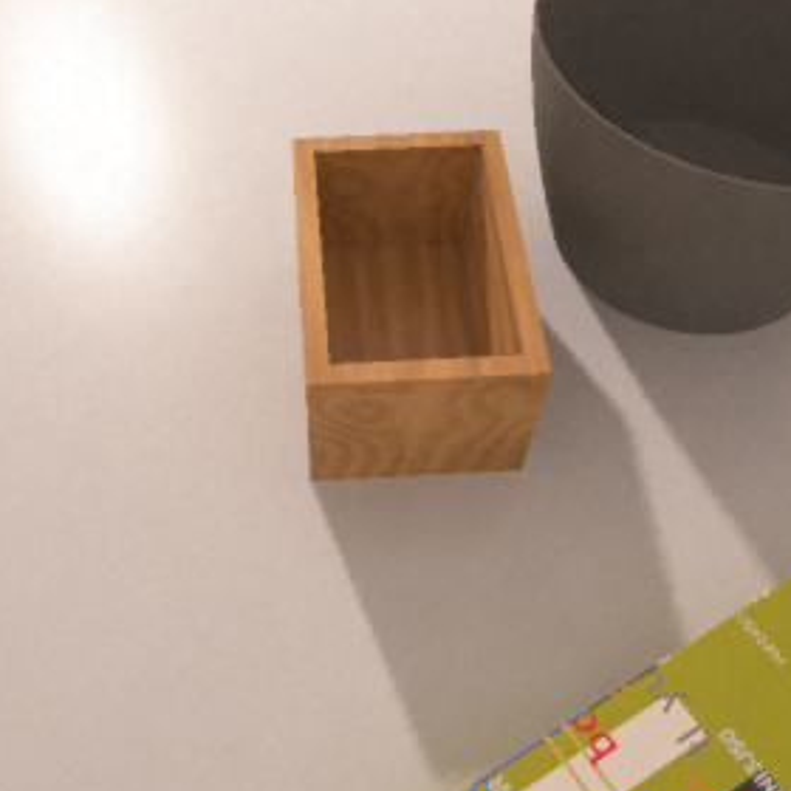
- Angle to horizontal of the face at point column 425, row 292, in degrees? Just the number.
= 0
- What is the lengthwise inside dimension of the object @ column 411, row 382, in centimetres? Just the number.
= 9.0
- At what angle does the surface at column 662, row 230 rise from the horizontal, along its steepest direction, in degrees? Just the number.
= 78
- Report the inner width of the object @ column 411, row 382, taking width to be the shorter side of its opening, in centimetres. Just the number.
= 5.7
